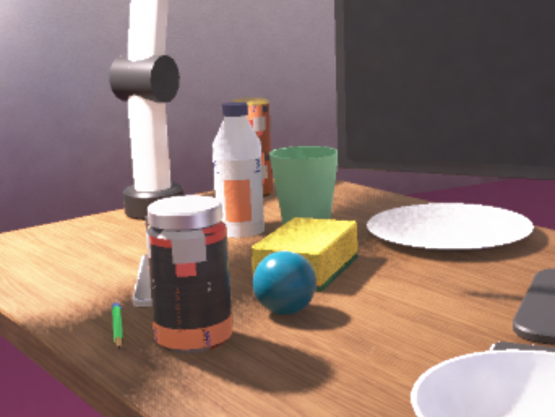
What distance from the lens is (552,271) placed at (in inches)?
32.35

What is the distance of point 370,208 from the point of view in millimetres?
1119

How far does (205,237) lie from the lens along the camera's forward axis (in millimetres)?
675

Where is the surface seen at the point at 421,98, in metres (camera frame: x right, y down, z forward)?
(0.128, -0.098, 0.760)

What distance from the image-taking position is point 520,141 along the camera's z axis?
73.2 cm

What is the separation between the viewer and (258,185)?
101.3 centimetres

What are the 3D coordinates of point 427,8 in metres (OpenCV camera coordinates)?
(0.130, -0.172, 0.738)

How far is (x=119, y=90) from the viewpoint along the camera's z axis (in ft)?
3.561

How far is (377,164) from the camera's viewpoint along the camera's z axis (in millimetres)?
794

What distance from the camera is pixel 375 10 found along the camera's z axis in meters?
0.758

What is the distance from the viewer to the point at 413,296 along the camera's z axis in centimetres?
80.3
